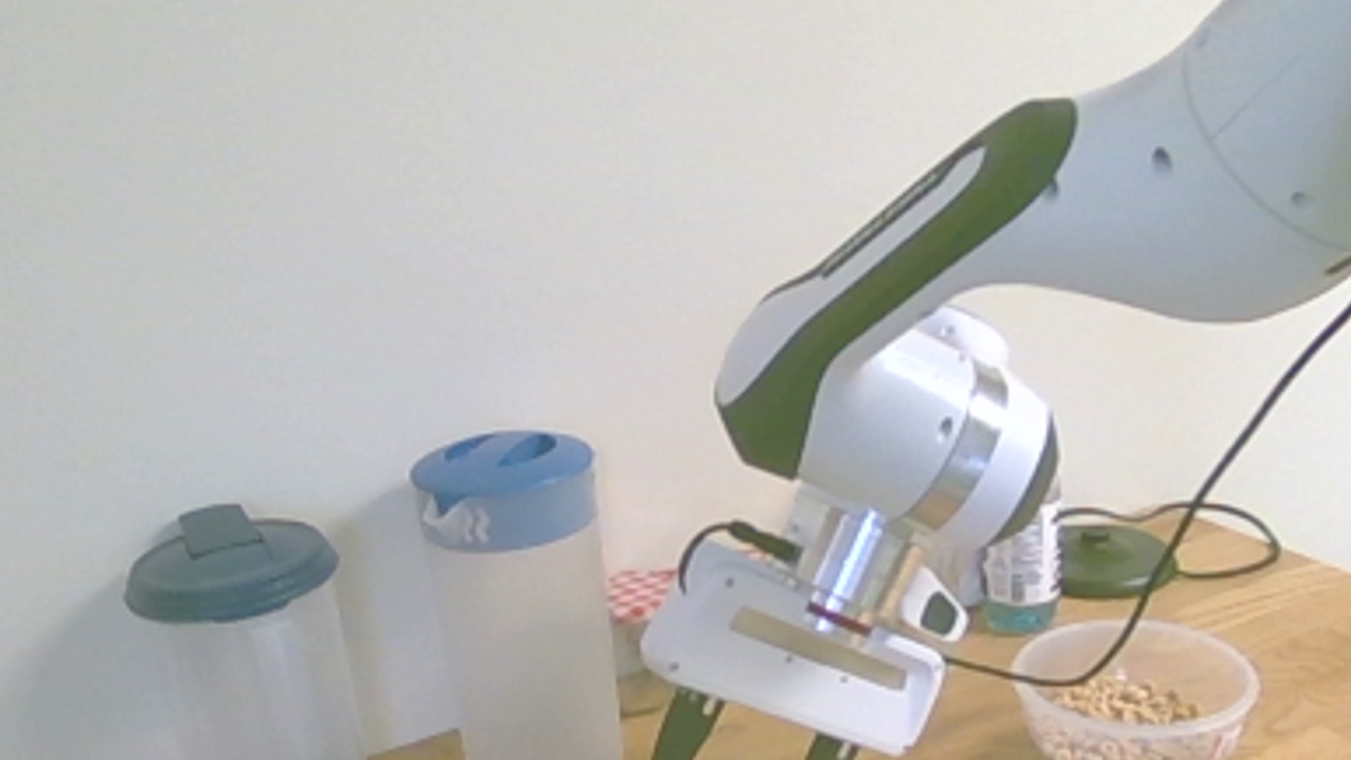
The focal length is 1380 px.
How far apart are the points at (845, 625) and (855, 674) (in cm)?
4.4
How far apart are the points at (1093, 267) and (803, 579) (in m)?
0.289
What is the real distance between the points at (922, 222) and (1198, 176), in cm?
12.4
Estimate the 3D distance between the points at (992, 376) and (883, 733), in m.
0.248
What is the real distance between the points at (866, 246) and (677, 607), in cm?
23.6
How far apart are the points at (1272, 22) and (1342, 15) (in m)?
0.027
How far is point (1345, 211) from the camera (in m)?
0.487
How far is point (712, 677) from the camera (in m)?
0.779
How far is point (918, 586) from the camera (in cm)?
80.9
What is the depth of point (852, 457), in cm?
68.8
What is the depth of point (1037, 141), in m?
0.543
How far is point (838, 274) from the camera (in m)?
0.644
